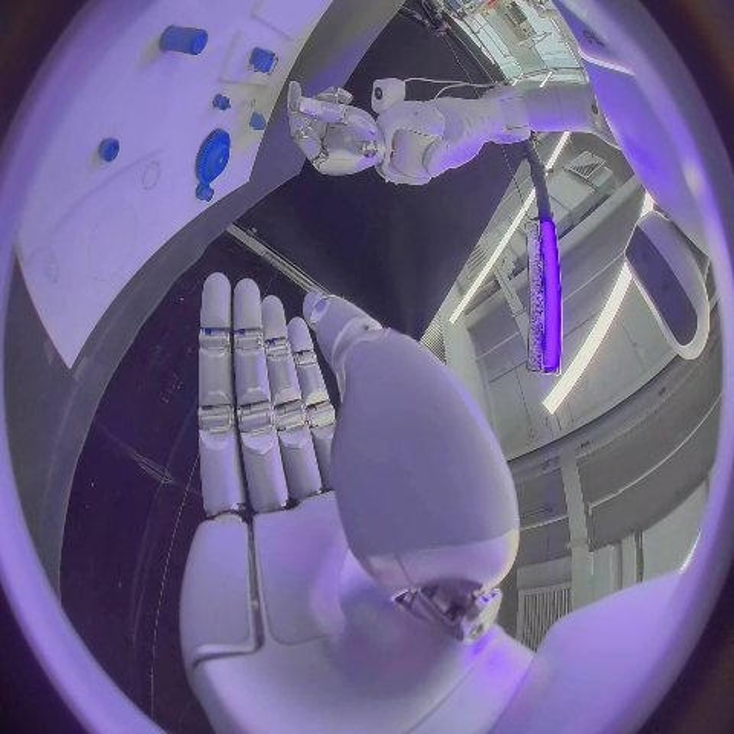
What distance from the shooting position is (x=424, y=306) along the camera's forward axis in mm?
1418

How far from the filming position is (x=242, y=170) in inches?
10.93

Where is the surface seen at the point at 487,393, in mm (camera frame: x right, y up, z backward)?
(1724, -298, -2474)

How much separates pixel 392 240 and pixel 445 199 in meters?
0.399

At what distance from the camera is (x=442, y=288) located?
135.9 centimetres

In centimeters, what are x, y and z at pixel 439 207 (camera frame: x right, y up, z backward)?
(48.1, 76.4, -104.6)

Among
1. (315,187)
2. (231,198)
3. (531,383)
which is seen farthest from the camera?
(531,383)

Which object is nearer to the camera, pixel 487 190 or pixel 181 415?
pixel 181 415

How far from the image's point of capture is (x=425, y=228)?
43.74 inches

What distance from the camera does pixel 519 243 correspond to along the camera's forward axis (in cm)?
242.1

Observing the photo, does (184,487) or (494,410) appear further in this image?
(494,410)

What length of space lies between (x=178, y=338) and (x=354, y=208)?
96.8cm

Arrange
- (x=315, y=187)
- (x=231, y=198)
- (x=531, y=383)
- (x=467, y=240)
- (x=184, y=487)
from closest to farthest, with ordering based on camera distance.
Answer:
(x=231, y=198), (x=184, y=487), (x=315, y=187), (x=467, y=240), (x=531, y=383)

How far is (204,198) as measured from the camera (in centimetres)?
19.6

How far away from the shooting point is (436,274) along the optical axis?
1.293m

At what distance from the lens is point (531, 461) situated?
1.257 m

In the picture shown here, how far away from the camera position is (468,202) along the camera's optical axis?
1.045 metres

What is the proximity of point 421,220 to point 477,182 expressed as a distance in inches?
17.93

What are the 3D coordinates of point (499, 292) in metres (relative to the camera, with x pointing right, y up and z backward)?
(2.057, 0.866, -2.562)

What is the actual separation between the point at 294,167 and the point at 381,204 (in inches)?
23.45

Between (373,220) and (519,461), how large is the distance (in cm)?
184.1

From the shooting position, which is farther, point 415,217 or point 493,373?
point 493,373

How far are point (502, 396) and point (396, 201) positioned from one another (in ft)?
7.907
